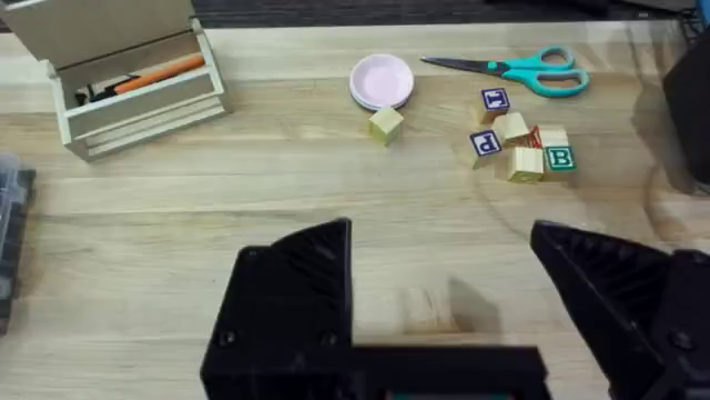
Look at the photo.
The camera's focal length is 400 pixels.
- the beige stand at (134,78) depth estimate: 53.1 cm
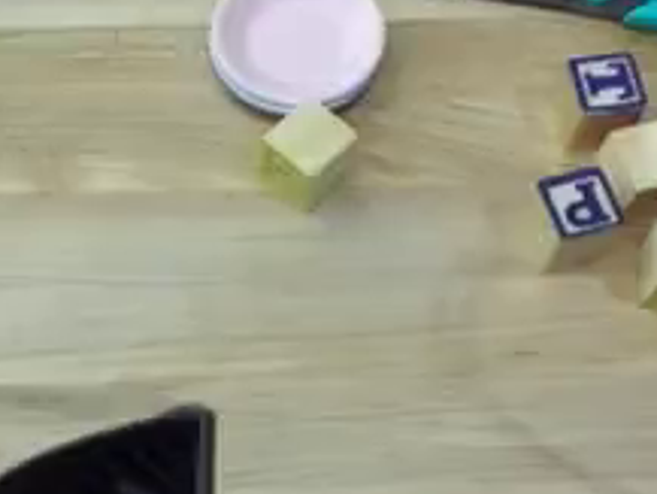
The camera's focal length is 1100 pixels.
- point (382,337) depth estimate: 47.4 cm
